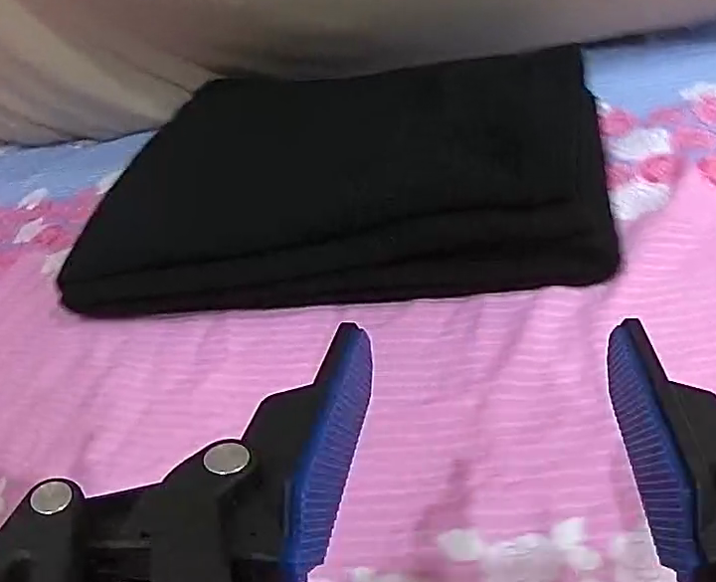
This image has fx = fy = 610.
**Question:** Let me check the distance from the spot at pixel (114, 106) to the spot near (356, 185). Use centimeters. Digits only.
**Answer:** 36.3

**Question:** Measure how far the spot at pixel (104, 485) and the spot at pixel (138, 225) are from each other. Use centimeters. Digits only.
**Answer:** 14.6

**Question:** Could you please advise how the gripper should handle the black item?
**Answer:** Pinch the folded edge gently

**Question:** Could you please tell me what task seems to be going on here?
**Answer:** Folding or picking up cloth

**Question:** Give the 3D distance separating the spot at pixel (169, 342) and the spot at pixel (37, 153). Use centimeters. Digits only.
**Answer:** 44.0

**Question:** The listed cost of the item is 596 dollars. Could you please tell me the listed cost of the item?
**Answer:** The listed cost is 596 dollars.

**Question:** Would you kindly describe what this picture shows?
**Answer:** A folded black cloth lies on a pink fabric with flowers and a blue border, with a gripper's two blue-padded fingers open in front of it.

